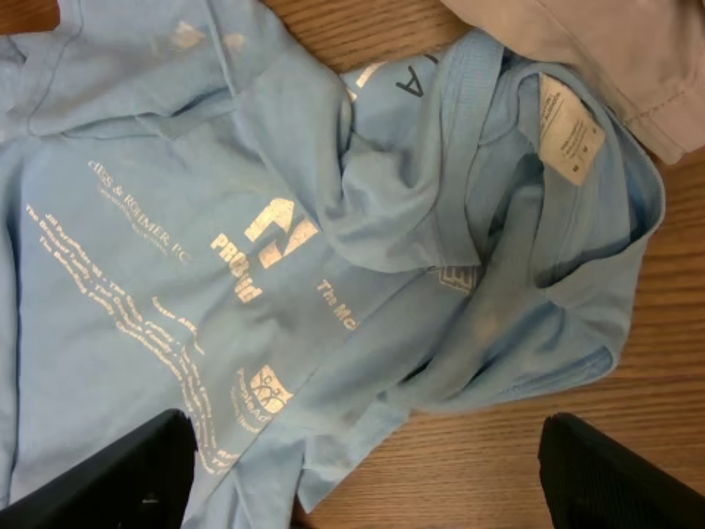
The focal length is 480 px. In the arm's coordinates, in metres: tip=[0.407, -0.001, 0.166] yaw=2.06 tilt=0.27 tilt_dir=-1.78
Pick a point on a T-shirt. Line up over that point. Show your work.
T-shirt: pixel (247, 240)
Going straight down, the gripper lands at: (434, 249)
Offset right in the image ~ -0.111 m
Offset up in the image ~ -0.001 m
Image right, in the arm's axes = (cos(yaw), sin(yaw)) = (cos(2.06), sin(2.06)) = (-0.470, 0.883)
Image up, in the arm's axes = (-sin(yaw), cos(yaw)) = (-0.883, -0.470)
Move = offset right * image right + offset up * image up = -0.111 * (-0.470, 0.883) + (-0.001) * (-0.883, -0.470) = (0.053, -0.098) m
Target = tip + move = (0.407, -0.001) + (0.053, -0.098) = (0.460, -0.099) m
Length of the move = sqrt(0.053**2 + (-0.098)**2) = 0.111 m
Lined up before the move (within 0.02 m)? 0.111 >= 0.02, so no
